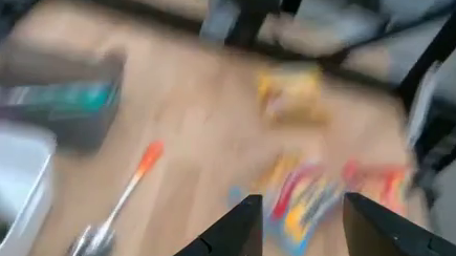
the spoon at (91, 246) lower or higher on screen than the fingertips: lower
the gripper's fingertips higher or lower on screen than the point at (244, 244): higher
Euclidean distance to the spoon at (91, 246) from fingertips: 12.9 in
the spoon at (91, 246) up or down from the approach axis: down
